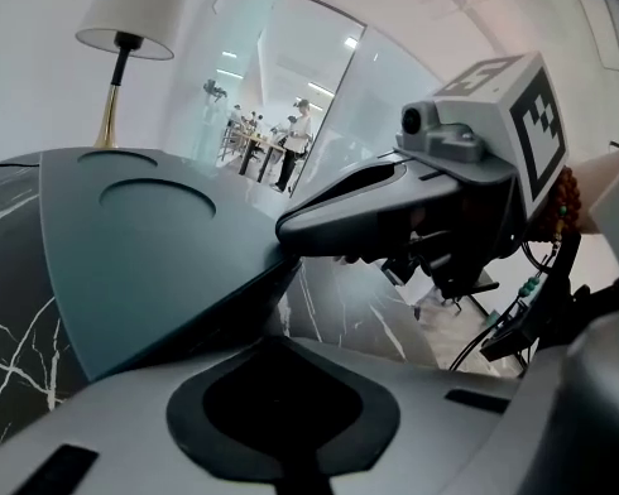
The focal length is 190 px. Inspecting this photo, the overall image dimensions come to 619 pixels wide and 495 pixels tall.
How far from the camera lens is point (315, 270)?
27.0 centimetres

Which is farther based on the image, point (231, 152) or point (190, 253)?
point (231, 152)

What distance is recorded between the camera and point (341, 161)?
1939 millimetres

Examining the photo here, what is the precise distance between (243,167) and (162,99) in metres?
2.65

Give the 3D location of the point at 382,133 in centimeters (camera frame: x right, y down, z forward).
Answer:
(80.7, -119.9, 184.3)

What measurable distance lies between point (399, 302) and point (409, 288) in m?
2.26

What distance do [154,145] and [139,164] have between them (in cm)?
80.8

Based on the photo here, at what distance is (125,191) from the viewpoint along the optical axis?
0.09 meters

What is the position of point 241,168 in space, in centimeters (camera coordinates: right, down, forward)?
(-114.0, -138.7, 301.7)

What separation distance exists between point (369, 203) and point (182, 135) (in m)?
1.17

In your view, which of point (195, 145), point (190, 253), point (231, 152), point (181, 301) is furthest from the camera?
point (231, 152)

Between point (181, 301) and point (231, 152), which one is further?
point (231, 152)

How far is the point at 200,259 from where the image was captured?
8.0cm

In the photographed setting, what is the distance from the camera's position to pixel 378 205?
93mm

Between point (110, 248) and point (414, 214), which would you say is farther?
point (414, 214)

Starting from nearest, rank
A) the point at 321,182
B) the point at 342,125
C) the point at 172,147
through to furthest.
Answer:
the point at 172,147
the point at 342,125
the point at 321,182

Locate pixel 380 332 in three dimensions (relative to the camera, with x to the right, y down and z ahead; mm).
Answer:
(89, 103, 222)

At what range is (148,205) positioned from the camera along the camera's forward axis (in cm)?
9.2

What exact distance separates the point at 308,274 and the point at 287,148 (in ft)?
9.51

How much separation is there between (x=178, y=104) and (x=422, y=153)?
1.07 metres

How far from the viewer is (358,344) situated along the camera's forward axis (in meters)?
0.19

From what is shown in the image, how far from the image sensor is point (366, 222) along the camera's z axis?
9.6 centimetres

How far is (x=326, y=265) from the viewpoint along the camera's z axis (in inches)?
11.73
